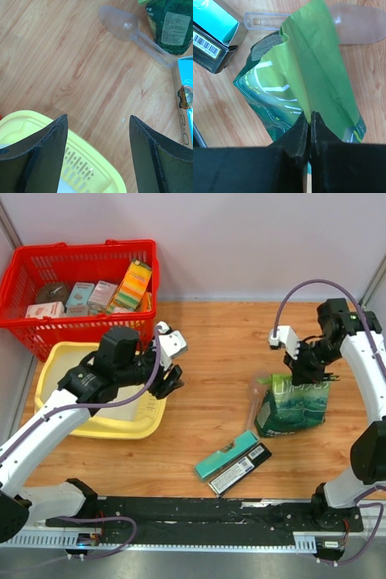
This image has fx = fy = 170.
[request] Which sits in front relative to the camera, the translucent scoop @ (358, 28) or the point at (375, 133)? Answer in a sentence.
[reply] The translucent scoop @ (358, 28) sits closer.
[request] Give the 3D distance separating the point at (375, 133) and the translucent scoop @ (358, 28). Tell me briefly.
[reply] Best guess: 0.210 metres.
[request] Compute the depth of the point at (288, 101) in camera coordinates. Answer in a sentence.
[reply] The camera is 0.147 metres from the point at (288, 101).
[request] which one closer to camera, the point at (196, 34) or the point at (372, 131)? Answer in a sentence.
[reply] I'd say the point at (196, 34).
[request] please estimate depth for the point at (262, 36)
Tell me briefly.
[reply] Somewhere near 0.296 metres.
